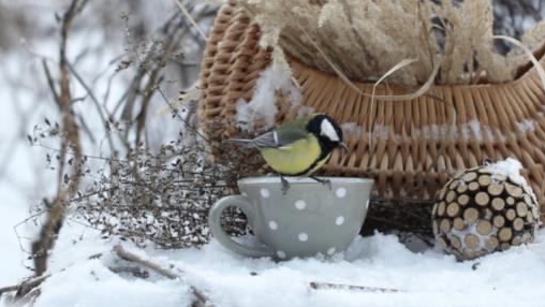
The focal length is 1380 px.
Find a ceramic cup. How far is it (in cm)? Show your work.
Location: (296, 215)
Opposite edges: (210, 223), (367, 206)
Span in the image = sqrt((367 - 210)**2 + (223 - 206)**2) = 158 px
Physical span ~ 14.3 cm
Distance = focal length * physical span / span in the image = 1380 * 14.3 / 158 = 124.9 cm
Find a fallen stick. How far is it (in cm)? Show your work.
Location: (353, 288)
Opposite edges: (310, 284), (403, 291)
Span in the image = sqrt((403 - 310)**2 + (291 - 284)**2) = 93 px
Physical span ~ 7.5 cm
Distance = focal length * physical span / span in the image = 1380 * 7.5 / 93 = 111.3 cm
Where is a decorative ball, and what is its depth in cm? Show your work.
Location: (485, 210)
Opposite edges: (435, 235), (530, 189)
Span in the image = sqrt((530 - 435)**2 + (235 - 189)**2) = 106 px
Physical span ~ 9.9 cm
Distance = focal length * physical span / span in the image = 1380 * 9.9 / 106 = 128.9 cm
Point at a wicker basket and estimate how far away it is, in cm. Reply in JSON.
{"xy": [457, 110], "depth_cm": 137.8}
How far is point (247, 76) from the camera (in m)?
1.447
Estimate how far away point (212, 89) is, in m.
1.471
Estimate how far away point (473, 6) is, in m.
1.356
